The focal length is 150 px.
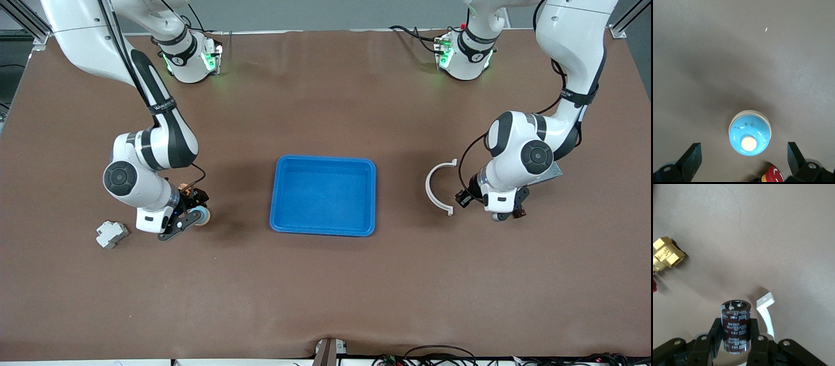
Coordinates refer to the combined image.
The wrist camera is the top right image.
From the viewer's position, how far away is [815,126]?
219 mm

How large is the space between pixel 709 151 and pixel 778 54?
18.8cm

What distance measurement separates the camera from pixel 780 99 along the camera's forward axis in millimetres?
218

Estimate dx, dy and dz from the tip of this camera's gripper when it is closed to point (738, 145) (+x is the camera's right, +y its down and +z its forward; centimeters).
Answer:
(-0.8, 1.3, 3.2)

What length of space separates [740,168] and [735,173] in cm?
1.3

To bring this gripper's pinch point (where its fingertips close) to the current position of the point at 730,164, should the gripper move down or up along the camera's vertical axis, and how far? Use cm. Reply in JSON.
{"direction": "down", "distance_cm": 6.1}

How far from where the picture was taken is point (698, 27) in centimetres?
21.3

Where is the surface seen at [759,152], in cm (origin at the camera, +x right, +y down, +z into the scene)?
(2.2, 8.5, 20.0)

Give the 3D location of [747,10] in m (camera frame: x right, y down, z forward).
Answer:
(0.005, -0.111, 0.203)

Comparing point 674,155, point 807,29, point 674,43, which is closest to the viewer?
point 807,29

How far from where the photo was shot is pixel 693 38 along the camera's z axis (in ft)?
0.709

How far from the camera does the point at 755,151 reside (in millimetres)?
195

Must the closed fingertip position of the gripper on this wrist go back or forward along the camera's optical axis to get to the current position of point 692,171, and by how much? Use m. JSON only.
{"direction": "back", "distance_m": 0.033}

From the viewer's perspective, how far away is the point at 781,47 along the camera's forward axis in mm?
206

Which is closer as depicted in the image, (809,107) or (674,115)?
(809,107)

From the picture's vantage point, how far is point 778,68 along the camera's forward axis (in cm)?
21.1

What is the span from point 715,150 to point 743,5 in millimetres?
223

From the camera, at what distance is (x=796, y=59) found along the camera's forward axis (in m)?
0.206

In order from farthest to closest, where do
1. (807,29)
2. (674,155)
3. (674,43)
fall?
1. (674,155)
2. (674,43)
3. (807,29)

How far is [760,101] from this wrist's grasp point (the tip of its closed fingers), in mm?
77

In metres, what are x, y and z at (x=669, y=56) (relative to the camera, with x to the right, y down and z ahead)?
(-0.111, -0.051, 0.224)

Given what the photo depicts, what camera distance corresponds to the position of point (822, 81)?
0.680 ft

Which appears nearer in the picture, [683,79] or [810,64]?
[810,64]

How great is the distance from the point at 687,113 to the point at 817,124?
0.204 metres

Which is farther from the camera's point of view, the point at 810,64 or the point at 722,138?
the point at 722,138

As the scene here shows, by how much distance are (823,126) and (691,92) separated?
0.687 ft

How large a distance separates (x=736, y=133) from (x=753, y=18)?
160 mm
